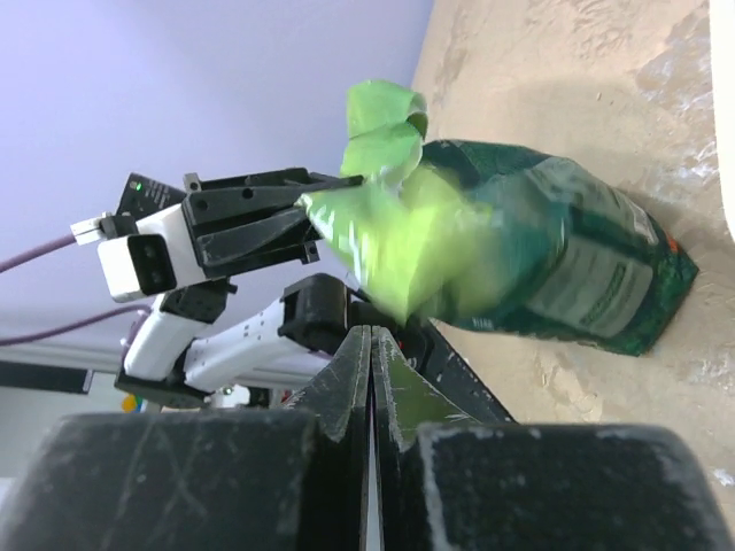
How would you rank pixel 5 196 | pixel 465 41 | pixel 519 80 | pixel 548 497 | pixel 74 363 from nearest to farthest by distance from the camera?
pixel 548 497 < pixel 519 80 < pixel 465 41 < pixel 5 196 < pixel 74 363

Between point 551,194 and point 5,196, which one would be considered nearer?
point 551,194

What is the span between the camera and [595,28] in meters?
0.348

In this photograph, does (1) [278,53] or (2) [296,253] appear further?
(1) [278,53]

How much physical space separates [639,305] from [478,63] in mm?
394

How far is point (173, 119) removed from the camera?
70.5cm

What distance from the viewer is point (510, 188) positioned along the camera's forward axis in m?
0.196

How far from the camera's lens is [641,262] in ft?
0.730

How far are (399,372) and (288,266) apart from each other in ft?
2.470

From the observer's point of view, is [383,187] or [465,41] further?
[465,41]

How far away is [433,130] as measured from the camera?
0.618 m

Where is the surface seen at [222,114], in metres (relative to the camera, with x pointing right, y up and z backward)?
(-0.247, 0.269, -0.719)

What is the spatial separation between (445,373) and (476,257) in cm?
30.0

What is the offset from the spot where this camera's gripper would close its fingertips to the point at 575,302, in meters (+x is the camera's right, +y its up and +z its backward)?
(0.098, 0.008, -0.068)

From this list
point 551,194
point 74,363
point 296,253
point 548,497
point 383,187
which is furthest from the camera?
point 74,363

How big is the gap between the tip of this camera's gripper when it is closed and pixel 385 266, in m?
0.055

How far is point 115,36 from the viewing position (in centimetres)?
64.6

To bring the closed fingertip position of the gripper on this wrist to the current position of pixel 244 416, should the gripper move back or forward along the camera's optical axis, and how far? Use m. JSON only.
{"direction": "back", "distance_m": 0.113}

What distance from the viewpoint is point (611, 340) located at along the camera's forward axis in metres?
0.245

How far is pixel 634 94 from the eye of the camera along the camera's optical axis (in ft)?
0.990

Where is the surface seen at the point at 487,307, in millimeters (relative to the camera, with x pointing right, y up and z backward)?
(50, -11, -203)

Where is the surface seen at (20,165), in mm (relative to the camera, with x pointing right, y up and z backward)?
(-538, 176, -673)

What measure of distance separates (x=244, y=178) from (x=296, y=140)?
452 mm

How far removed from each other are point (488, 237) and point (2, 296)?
32.78 inches

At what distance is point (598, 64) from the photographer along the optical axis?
0.337 meters

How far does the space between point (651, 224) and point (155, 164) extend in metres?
0.713

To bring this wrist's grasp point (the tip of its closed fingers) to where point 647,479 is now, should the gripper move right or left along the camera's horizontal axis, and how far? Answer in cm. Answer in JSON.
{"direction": "right", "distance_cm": 2.0}
